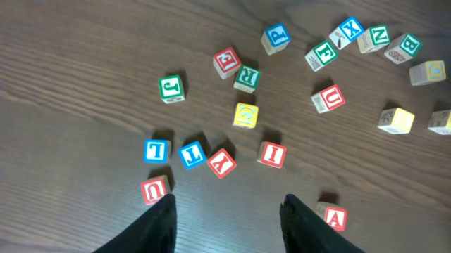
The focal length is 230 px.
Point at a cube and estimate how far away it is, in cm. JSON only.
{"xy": [403, 49], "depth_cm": 34.4}
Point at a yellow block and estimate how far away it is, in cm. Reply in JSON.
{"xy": [246, 113], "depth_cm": 31.9}
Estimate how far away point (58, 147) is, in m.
0.327
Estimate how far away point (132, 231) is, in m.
0.064
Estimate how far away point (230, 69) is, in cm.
32.3
